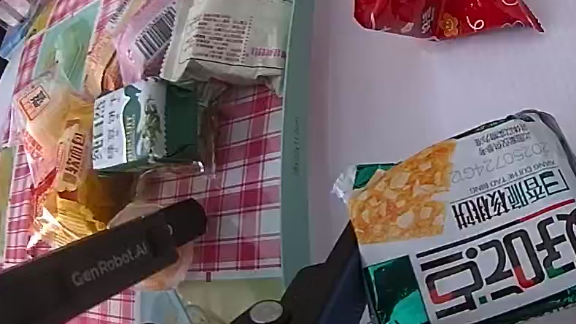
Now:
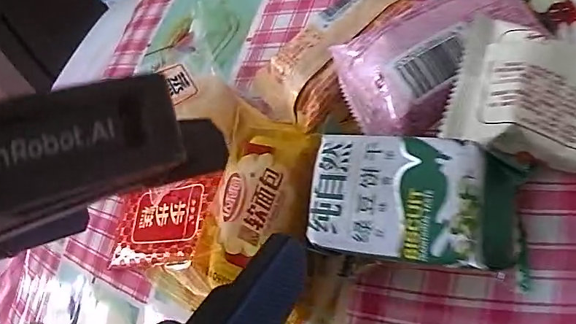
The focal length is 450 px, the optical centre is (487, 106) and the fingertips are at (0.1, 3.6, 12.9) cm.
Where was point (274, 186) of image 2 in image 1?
[81, 143]
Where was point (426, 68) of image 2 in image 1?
[153, 37]
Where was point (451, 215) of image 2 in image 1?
[142, 126]
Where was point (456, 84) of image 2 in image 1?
[170, 42]
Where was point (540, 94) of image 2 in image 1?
[211, 33]
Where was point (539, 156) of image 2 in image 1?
[221, 78]
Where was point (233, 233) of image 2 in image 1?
[60, 179]
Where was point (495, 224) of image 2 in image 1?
[173, 128]
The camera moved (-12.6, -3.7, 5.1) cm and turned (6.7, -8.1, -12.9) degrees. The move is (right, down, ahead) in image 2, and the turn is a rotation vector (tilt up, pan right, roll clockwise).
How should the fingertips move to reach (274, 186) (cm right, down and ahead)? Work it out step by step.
In image 1: (81, 143)
Lens distortion: too large to triangulate
Estimated depth ≈ 15.5 cm
Right of the camera ≈ -8.1 cm
Down from the camera ≈ 3.0 cm
From the fingertips = (right, down, depth) − fingertips = (-8.1, 3.0, 15.5) − (0.1, 3.6, 12.9) = (-8.2, -0.6, 2.6) cm
Between the fingers? no
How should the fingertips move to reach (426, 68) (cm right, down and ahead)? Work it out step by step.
In image 1: (153, 37)
Lens distortion: too large to triangulate
Estimated depth ≈ 18.1 cm
Right of the camera = (x − centre x) × depth ÷ focal length = (426 − 487) × 18.1 ÷ 450 = -2.5 cm
Down from the camera = (y − centre y) × depth ÷ focal length = (68 − 106) × 18.1 ÷ 450 = -1.5 cm
From the fingertips = (right, down, depth) − fingertips = (-2.5, -1.5, 18.1) − (0.1, 3.6, 12.9) = (-2.6, -5.1, 5.2) cm
Between the fingers? no
